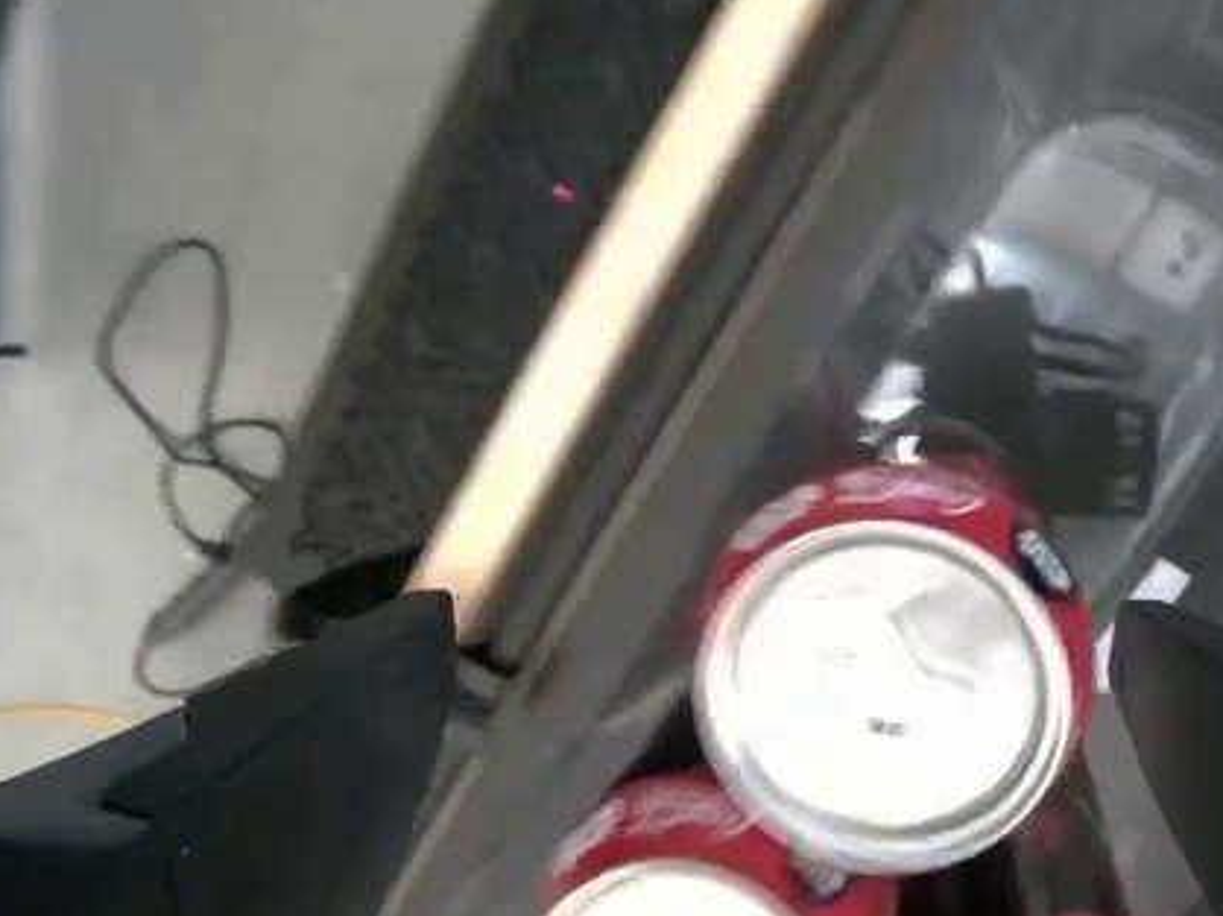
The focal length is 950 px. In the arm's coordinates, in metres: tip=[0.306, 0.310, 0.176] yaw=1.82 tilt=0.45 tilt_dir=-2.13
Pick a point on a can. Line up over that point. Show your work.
Can: pixel (890, 671)
Where the gripper would land: (841, 601)
Error right in the image ≈ 0.008 m
Error up in the image ≈ -0.010 m
Image right, in the arm's axes = (cos(yaw), sin(yaw)) = (cos(1.82), sin(1.82)) = (-0.247, 0.969)
Image up, in the arm's axes = (-sin(yaw), cos(yaw)) = (-0.969, -0.247)
Move = error right × image right + error up × image up = 0.008 × (-0.247, 0.969) + (-0.010) × (-0.969, -0.247) = (0.008, 0.010) m
Goal = tip + move = (0.306, 0.310) + (0.008, 0.010) = (0.314, 0.320) m
Length of the move = √(0.008² + 0.010²) = 0.013 m
Lined up before the move (within 0.02 m)? 0.013 < 0.02, so yes
